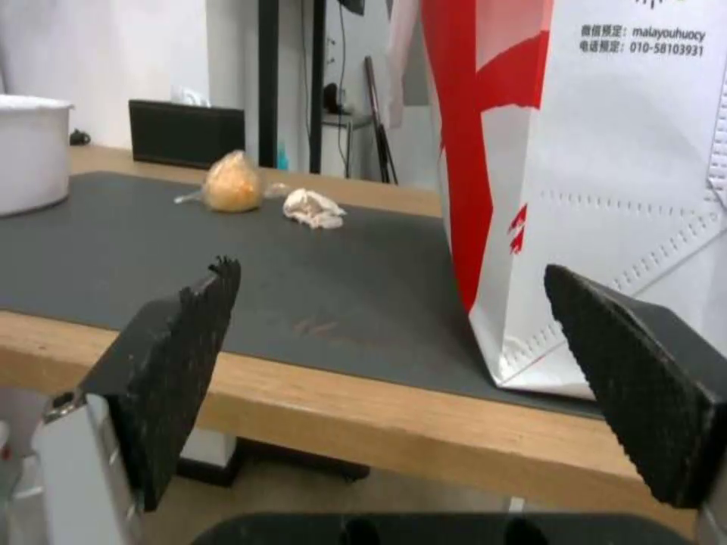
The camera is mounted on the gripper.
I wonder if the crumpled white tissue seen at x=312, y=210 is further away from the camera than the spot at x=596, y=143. yep
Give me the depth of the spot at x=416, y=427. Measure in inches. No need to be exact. 9 in
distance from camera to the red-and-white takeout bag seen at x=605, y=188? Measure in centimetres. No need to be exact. 21 cm
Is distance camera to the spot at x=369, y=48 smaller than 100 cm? nope
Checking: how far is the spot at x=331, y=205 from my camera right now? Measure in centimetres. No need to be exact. 55 cm
